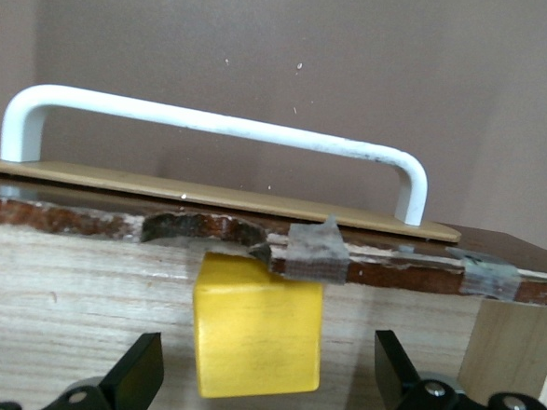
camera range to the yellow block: 12.8 cm.
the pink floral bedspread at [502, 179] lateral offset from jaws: No pink floral bedspread in view.
